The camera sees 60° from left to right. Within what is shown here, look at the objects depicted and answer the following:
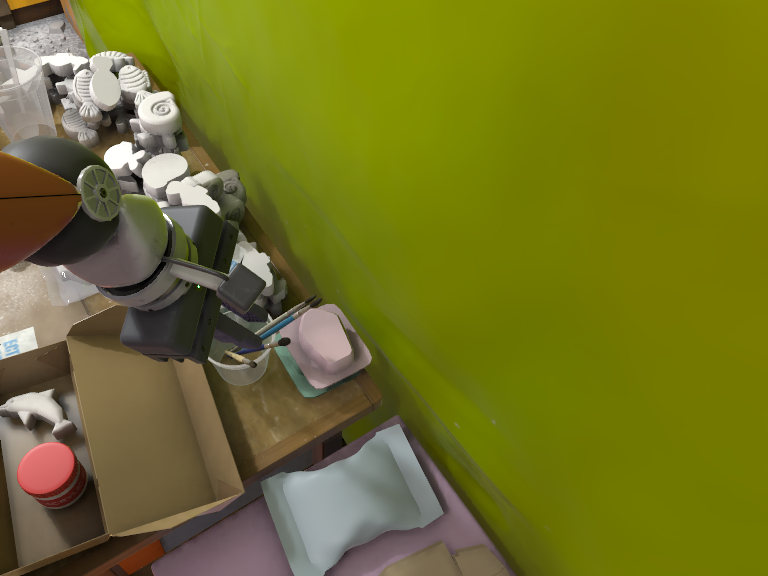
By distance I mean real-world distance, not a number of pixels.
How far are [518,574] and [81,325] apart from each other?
20.13 inches

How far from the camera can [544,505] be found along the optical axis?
579 millimetres

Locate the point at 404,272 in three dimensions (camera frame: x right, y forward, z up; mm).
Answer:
(19, 606, 14)

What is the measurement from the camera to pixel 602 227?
0.37 m

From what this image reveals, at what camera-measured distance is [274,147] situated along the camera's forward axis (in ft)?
2.47

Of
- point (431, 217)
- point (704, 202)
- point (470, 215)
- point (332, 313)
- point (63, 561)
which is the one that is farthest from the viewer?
point (332, 313)

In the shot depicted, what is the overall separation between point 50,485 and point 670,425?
19.67 inches

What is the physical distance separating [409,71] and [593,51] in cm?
17.0

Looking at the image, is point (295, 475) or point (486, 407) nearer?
point (486, 407)

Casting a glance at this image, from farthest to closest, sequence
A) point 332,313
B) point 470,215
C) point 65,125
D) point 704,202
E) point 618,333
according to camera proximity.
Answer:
point 65,125 → point 332,313 → point 470,215 → point 618,333 → point 704,202

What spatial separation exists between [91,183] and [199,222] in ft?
0.38

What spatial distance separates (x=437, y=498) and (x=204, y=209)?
377 millimetres

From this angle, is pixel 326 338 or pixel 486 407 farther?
pixel 326 338

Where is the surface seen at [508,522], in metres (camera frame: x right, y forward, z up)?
(0.123, 0.662, -0.231)

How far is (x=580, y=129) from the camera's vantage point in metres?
0.35

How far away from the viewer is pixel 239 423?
0.67 metres

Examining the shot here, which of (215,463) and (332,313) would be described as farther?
(332,313)

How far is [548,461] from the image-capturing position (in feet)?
1.76

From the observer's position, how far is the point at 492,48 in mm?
378

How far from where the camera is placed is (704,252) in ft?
1.04

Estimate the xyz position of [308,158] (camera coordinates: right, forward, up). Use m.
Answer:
(-0.077, 0.682, 0.132)

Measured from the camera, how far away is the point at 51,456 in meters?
0.59

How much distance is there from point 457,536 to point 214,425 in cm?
26.1
